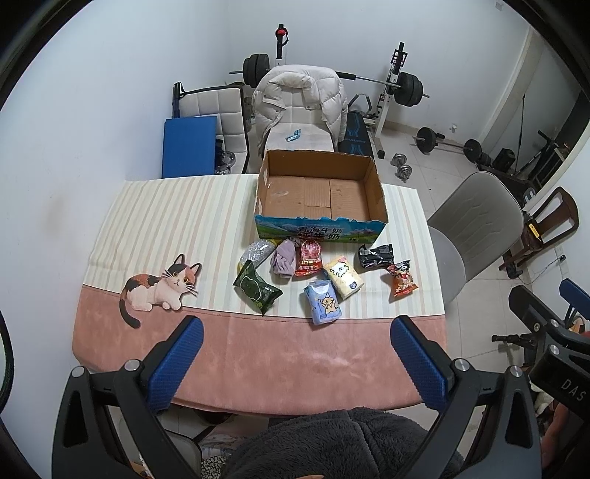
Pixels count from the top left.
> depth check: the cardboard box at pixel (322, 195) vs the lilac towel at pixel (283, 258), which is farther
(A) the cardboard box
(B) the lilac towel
(A)
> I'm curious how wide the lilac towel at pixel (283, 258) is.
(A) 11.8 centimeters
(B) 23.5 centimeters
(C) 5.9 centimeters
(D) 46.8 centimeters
(C)
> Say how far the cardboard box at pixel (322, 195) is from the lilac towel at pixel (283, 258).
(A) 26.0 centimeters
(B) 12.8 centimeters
(A)
